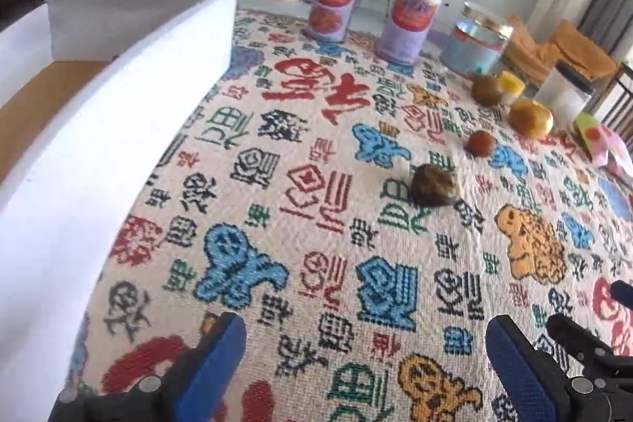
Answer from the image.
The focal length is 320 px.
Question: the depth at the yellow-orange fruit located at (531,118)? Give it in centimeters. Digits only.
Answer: 39.2

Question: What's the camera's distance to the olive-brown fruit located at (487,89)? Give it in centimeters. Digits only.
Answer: 41.8

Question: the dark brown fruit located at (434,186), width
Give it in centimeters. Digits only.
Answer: 3.8

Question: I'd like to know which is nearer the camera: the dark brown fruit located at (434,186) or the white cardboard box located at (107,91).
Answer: white cardboard box

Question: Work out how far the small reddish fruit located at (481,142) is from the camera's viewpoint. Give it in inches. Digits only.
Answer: 12.8

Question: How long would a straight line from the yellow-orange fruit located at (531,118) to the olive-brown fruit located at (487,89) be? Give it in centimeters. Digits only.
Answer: 7.7

